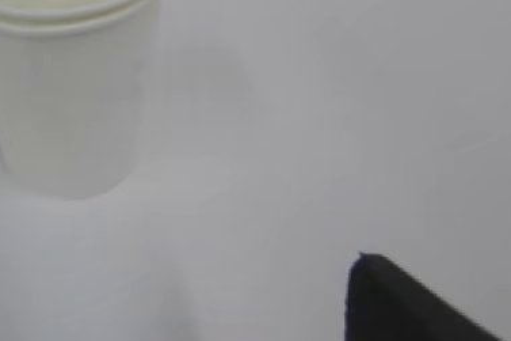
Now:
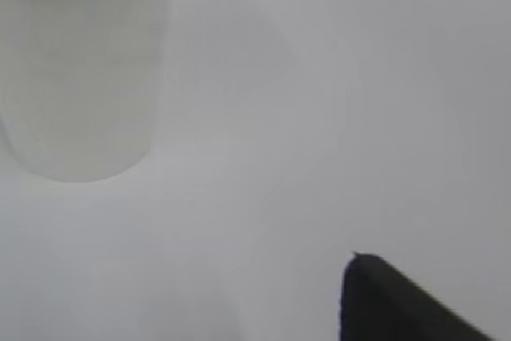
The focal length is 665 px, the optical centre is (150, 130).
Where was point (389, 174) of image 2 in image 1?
[344, 205]
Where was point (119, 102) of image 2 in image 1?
[106, 131]
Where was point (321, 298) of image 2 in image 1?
[276, 312]
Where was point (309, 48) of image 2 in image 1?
[281, 87]
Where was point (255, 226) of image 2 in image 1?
[222, 246]
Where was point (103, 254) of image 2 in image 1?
[85, 267]
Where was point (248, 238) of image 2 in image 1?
[215, 257]
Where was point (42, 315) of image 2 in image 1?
[29, 319]
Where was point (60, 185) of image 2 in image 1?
[49, 203]
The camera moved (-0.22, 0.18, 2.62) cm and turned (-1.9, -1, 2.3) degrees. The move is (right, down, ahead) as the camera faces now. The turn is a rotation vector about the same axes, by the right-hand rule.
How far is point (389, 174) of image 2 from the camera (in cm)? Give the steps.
Match in image 1: (344, 205)
Lens distortion: small
With the camera's turn undone = (344, 205) rotated by (1.9, 1, -2.3) degrees = (358, 175)
Parallax in x = 358 − 389 = -31 px
Pixels from centre = 358 − 150 = 208 px
Depth = (focal length × move right − pixels from centre × move ahead) / parallax = (665 × (-0.22) − 208 × 2.62) / (-31) = (-146.3 − 544.96) / (-31) = -691.26 / (-31) = 22.3 cm
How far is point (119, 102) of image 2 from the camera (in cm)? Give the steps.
Match in image 1: (106, 131)
Lens distortion: small
With the camera's turn undone = (106, 131) rotated by (1.9, 1, -2.3) degrees = (117, 110)
Parallax in y = 110 − 102 = 8 px, too small to triangulate
Estimated depth ≈ 20.7 cm
